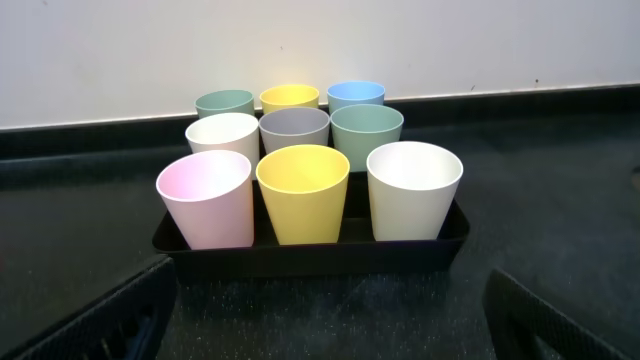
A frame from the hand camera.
Would the pink cup mostly fit inside a crop of the image's right half? Answer: no
Would pulling the pink cup to the left bring it closer to the centre of the photo? Answer: no
